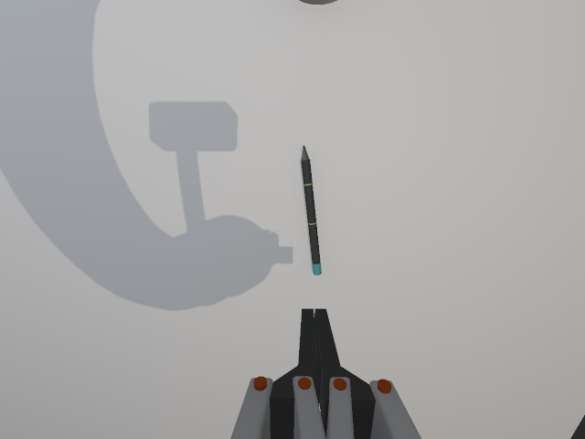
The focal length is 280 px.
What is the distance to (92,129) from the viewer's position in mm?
294

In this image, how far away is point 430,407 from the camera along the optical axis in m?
0.35

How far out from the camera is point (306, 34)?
0.26 m

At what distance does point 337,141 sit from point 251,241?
0.14m

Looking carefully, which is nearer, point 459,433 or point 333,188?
point 333,188

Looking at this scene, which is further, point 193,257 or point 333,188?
point 193,257

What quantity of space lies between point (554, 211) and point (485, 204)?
2.62 inches

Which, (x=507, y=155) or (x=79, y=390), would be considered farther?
(x=79, y=390)

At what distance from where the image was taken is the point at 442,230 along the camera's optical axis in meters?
0.29

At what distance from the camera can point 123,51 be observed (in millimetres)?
272

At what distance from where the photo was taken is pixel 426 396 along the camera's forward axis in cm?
35.1

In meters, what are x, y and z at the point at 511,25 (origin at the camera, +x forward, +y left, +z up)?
(0.243, -0.188, 0.167)

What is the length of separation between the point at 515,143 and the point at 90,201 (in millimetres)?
442

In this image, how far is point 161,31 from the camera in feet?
0.87

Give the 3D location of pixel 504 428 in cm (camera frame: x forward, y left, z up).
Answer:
(35.5, -26.6, -26.3)

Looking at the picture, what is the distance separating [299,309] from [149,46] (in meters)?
0.31

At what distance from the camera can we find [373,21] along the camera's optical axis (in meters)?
0.25

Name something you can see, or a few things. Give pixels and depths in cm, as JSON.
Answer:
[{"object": "pen", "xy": [311, 212], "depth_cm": 29.1}]
